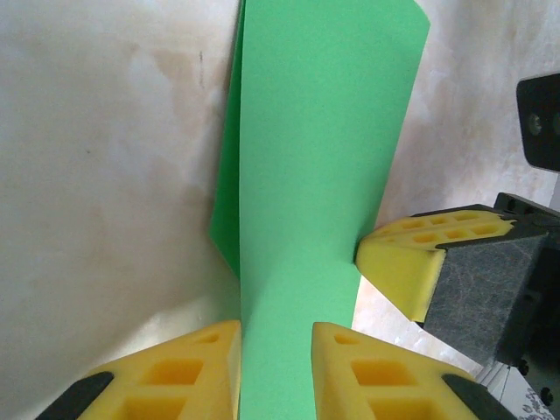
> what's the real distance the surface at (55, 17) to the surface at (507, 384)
It comes to 82.9 cm.
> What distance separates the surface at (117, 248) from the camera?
Somewhere near 8.6 cm.
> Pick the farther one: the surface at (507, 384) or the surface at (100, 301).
I'd go with the surface at (507, 384).
